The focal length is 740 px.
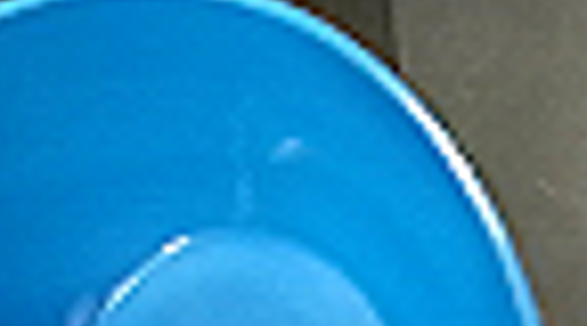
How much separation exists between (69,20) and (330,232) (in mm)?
75

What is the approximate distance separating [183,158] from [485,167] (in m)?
0.260

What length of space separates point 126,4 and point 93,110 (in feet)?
0.107

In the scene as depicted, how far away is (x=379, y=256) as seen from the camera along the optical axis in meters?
0.169

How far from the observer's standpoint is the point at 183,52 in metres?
0.166

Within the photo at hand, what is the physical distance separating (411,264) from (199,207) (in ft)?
0.214

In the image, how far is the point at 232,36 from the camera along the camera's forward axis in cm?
15.6

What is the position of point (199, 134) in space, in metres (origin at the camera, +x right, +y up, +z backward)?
(-0.022, 0.007, -0.184)

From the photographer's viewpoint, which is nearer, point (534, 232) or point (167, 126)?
point (167, 126)

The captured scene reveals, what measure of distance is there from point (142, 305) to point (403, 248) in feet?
0.261

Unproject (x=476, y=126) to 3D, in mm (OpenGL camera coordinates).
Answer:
(106, 21, -418)

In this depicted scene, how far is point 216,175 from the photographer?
0.628 ft

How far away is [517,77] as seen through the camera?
412mm

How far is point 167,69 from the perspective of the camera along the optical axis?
0.171 m

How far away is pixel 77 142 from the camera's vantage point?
186mm

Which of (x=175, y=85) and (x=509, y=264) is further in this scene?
(x=175, y=85)

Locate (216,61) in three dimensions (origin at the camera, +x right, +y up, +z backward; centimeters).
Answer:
(-1.6, 2.2, -16.5)

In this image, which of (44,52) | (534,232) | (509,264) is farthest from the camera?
(534,232)

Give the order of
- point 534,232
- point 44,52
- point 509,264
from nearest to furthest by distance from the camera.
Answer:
1. point 509,264
2. point 44,52
3. point 534,232

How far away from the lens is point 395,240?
0.160 metres

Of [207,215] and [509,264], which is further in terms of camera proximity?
[207,215]

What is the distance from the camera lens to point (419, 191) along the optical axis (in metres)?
0.141

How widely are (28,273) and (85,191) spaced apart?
25 millimetres
